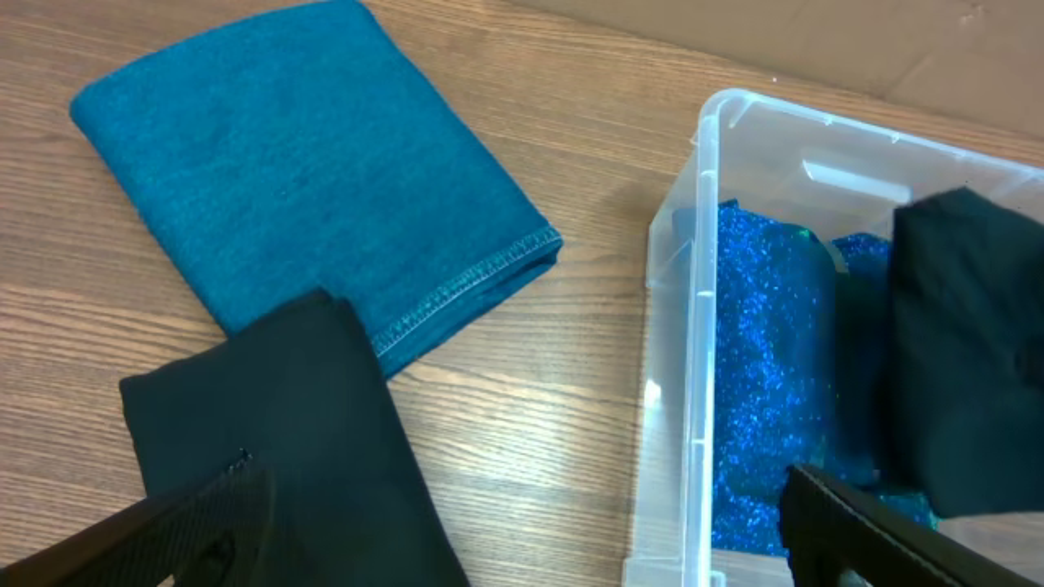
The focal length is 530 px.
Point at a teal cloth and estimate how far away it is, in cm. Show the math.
Location: (294, 163)
Edge pixels: (206, 31), (437, 344)
Span in the image = √((437 - 206)² + (344 - 31)²) = 389 px
Physical span ≈ 28.3 cm
Depth = focal length × physical span / span in the image = 530 × 28.3 / 389 = 38.6 cm
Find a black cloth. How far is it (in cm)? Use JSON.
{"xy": [279, 426], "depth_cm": 28.4}
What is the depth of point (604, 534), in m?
0.364
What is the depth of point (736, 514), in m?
0.338
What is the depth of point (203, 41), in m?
0.377
